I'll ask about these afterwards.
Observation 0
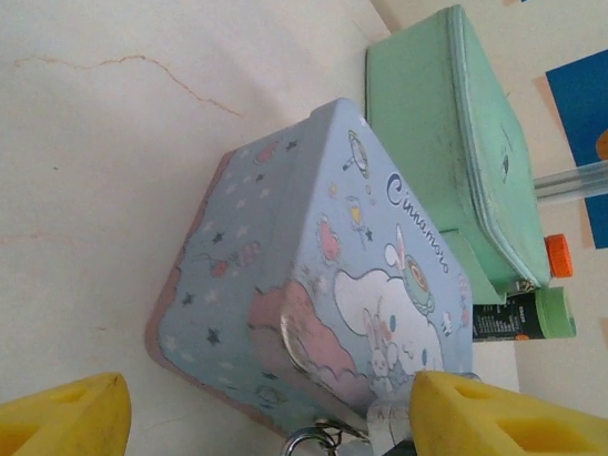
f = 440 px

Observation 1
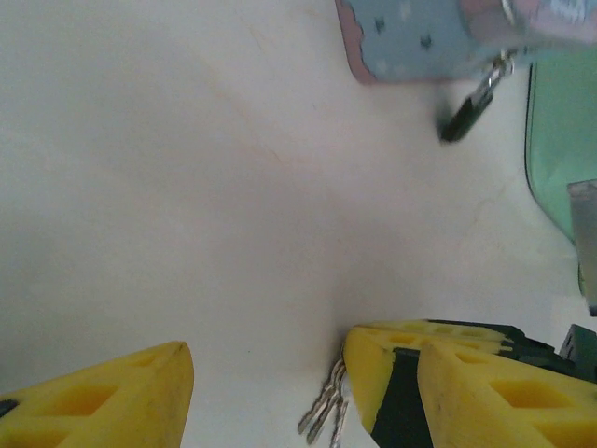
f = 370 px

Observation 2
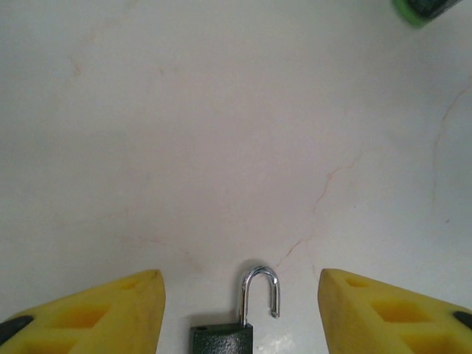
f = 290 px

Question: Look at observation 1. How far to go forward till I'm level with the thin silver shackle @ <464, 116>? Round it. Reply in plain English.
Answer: Measured along the approach axis, the fingertips are short of the thin silver shackle @ <464, 116> by 16 cm.

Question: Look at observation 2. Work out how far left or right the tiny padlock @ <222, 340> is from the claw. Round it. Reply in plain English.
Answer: The left/right gap between the gripper fingers and the tiny padlock @ <222, 340> measures 1 cm left.

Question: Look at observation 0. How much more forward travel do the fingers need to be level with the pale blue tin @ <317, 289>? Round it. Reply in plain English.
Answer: For the fingertips to be even with the pale blue tin @ <317, 289>, the arm must advance 6 cm.

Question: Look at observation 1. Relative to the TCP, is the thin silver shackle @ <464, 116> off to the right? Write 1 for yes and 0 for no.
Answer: 1

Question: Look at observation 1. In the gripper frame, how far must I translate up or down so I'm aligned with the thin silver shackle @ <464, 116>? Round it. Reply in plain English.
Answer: In the gripper's own frame, the thin silver shackle @ <464, 116>'s up/down displacement from the approach line is 3 cm up.

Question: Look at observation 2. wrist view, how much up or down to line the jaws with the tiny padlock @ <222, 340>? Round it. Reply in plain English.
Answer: In gripper coordinates, the vertical delta from the gripper's pointing axis to the tiny padlock @ <222, 340> is 7 cm down.

